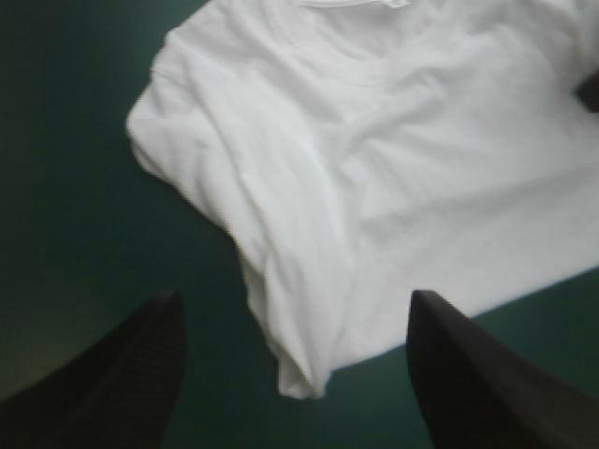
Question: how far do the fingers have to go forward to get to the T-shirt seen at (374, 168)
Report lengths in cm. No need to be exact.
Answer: 24 centimeters

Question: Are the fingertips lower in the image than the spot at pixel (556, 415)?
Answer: no

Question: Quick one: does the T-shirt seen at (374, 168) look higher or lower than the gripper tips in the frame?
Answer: higher

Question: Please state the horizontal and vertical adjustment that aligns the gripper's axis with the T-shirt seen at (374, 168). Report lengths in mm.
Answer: right by 61 millimeters, down by 30 millimeters

